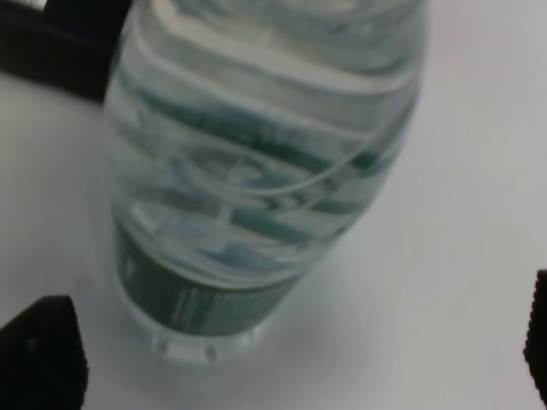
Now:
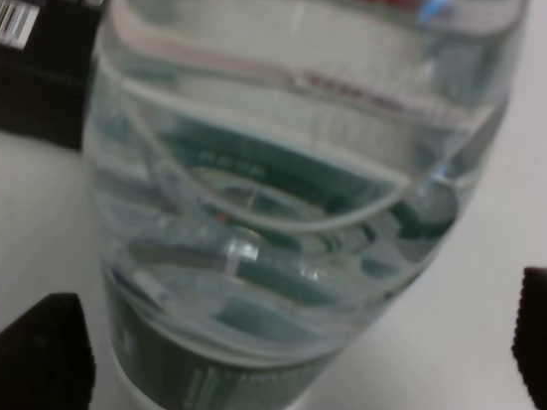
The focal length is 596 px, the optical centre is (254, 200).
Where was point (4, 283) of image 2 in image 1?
[24, 213]
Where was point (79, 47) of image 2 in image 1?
[92, 9]
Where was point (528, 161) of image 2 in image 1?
[487, 127]
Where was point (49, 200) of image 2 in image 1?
[61, 142]
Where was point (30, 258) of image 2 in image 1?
[45, 193]
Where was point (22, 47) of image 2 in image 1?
[42, 8]
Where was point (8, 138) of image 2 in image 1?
[25, 84]
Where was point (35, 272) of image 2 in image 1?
[50, 205]
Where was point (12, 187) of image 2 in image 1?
[29, 129]
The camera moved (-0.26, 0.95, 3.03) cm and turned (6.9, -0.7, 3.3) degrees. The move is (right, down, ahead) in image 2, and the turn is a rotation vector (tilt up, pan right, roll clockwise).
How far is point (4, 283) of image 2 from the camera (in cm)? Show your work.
In image 1: (24, 213)
Lens distortion: small
With the camera's turn undone = (24, 213) rotated by (-6.9, 0.7, -3.3) degrees = (33, 298)
Parallax in x = 33 - 4 = 29 px
Pixels from centre = 33 - 254 = -221 px
Depth = (focal length * move right - pixels from centre * move ahead) / parallax = (596 * (-0.26) - (-221) * 3.03) / 29 = (-154.96 - (-669.63)) / 29 = 514.67 / 29 = 17.7 cm
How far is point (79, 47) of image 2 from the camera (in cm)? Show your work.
In image 1: (92, 9)
Lens distortion: small
With the camera's turn undone = (92, 9) rotated by (-6.9, 0.7, -3.3) degrees = (96, 95)
Parallax in y = 95 - 47 = 48 px
Pixels from centre = 95 - 200 = -105 px
Depth = (focal length * move down - pixels from centre * move ahead) / parallax = (596 * 0.95 - (-105) * 3.03) / 48 = (566.2 - (-318.15)) / 48 = 884.35 / 48 = 18.4 cm
